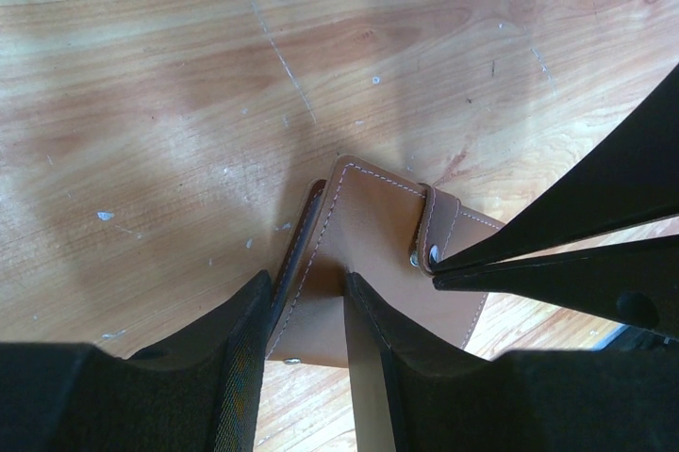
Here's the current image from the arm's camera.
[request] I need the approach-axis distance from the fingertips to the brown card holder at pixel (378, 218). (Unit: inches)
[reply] 0.7 inches
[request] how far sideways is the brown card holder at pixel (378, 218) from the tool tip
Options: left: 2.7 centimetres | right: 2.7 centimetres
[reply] right: 2.7 centimetres
